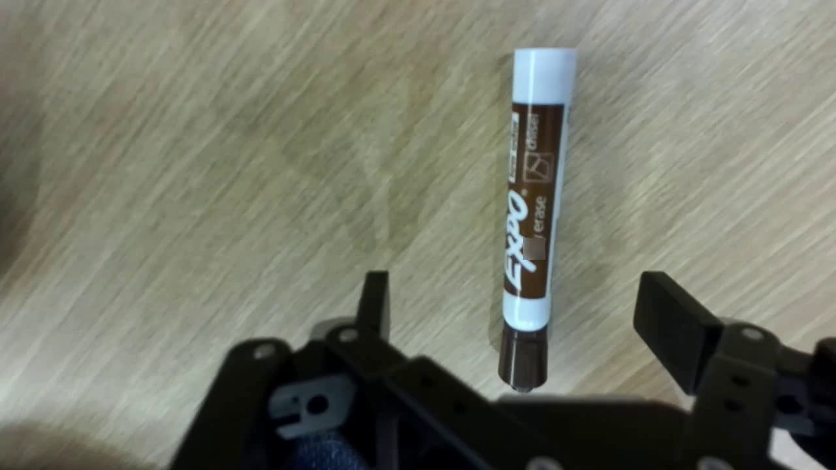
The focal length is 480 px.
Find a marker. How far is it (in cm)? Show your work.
Position in the image: (544, 66)
Opposite edges: (506, 218), (556, 221)
Size in the image = sqrt((556 - 506)^2 + (221 - 218)^2) = 50 px
Real size: about 1.6 cm
Depth = focal length * real size / size in the image = 480 * 1.6 / 50 = 15.4 cm
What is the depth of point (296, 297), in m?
0.182
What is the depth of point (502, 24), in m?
0.148
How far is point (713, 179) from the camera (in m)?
0.166
